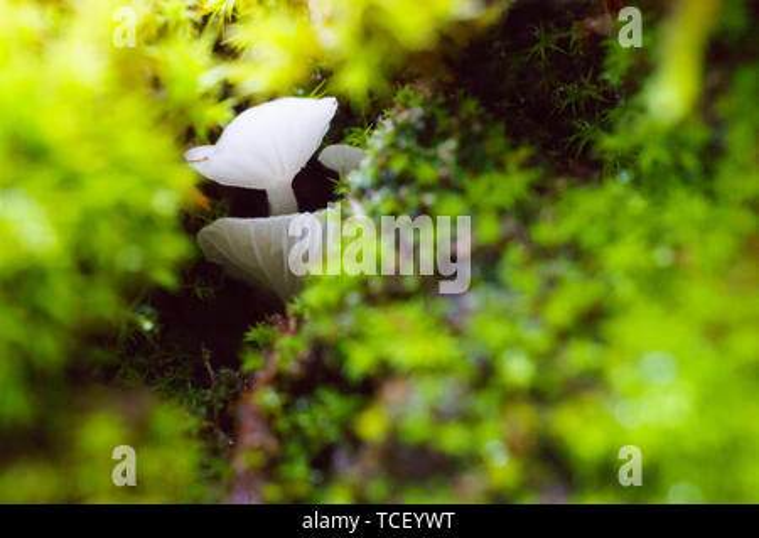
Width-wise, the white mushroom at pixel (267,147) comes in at 2 centimetres.
